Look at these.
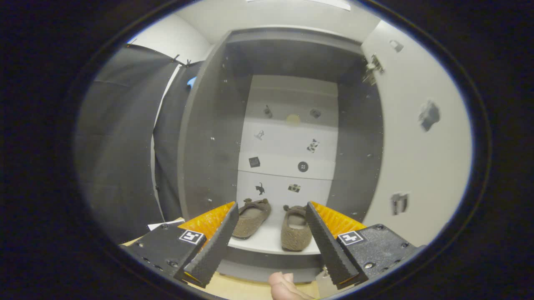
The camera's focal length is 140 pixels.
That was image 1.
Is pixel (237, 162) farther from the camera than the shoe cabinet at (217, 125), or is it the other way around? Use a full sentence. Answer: Between pixel (237, 162) and the shoe cabinet at (217, 125), the one lying at greater depth is pixel (237, 162).
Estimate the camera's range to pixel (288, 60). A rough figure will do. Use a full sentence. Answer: In this image, the depth of pixel (288, 60) is roughly 14 in.
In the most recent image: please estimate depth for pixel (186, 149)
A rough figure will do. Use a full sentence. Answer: The depth of pixel (186, 149) is 8 in.
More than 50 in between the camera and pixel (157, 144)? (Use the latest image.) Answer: no
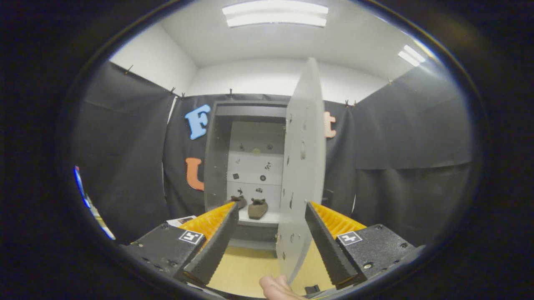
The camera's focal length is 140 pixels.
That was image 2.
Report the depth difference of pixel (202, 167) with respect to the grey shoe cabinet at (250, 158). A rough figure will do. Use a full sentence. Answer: Compared with the grey shoe cabinet at (250, 158), pixel (202, 167) is farther from the lens by 7 in.
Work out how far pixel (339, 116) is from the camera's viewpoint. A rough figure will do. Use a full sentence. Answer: Pixel (339, 116) sits 48 in from the camera.
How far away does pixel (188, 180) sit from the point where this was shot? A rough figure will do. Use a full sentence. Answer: The depth of pixel (188, 180) is 40 in.
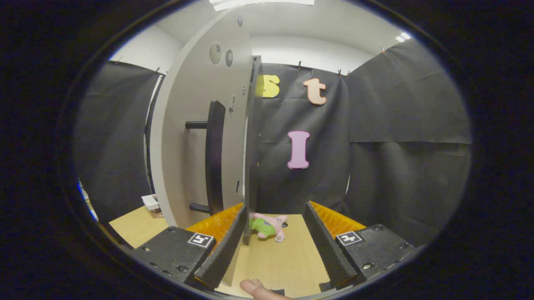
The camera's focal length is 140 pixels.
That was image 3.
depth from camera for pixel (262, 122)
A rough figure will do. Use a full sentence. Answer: In this image, the depth of pixel (262, 122) is roughly 40 in.
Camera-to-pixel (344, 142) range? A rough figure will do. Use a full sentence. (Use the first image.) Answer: Looking through the camera, pixel (344, 142) is about 16 in away.
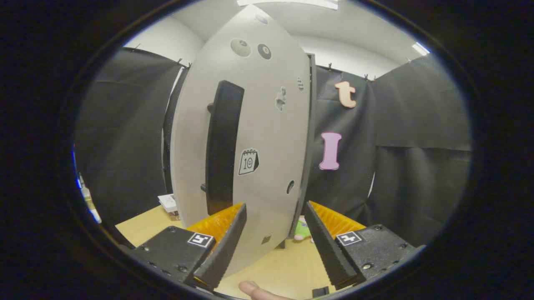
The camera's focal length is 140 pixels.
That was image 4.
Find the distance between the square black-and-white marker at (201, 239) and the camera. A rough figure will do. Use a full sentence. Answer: The square black-and-white marker at (201, 239) sits 3 in from the camera.
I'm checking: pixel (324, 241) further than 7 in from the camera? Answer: no
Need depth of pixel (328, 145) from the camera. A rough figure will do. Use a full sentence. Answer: From the look of it, pixel (328, 145) is 38 in from the camera.
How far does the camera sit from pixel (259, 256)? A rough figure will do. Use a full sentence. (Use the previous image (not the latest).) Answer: Pixel (259, 256) sits 18 in from the camera.
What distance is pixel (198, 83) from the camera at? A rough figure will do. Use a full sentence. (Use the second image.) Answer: Pixel (198, 83) has a depth from the camera of 58 in.
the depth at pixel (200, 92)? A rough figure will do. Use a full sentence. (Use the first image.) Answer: In camera coordinates, pixel (200, 92) has a depth of 8 in.
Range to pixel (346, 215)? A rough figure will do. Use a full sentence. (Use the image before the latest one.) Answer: Along the camera's viewing axis, pixel (346, 215) is 36 in out.
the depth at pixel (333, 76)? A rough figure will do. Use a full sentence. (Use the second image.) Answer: The distance between the lens and pixel (333, 76) is 54 in.
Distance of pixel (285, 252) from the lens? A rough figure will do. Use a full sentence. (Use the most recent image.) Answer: Pixel (285, 252) lies at roughly 19 in from the camera.
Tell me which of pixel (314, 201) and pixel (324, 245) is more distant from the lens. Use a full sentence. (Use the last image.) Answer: Of pixel (314, 201) and pixel (324, 245), the more distant from the viewpoint is pixel (314, 201).
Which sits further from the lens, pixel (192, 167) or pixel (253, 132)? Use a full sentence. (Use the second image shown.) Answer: As for pixel (253, 132) and pixel (192, 167), the farther away is pixel (192, 167).
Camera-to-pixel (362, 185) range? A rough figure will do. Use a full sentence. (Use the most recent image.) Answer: Pixel (362, 185) sits 37 in from the camera.
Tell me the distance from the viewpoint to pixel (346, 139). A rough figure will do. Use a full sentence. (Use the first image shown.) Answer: From the look of it, pixel (346, 139) is 15 in from the camera.
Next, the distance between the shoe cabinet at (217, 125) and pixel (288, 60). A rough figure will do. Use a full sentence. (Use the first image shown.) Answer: In the real scene, the shoe cabinet at (217, 125) and pixel (288, 60) are separated by 14 in, point to point.
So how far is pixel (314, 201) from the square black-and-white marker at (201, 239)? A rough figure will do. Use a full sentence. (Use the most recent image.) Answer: Measured point to point, pixel (314, 201) and the square black-and-white marker at (201, 239) are 43 in apart.
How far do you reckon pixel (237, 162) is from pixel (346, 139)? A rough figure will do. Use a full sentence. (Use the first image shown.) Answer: From pixel (237, 162) to pixel (346, 139) it is 15 in.
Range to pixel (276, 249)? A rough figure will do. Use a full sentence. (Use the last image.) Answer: The depth at pixel (276, 249) is 19 in.
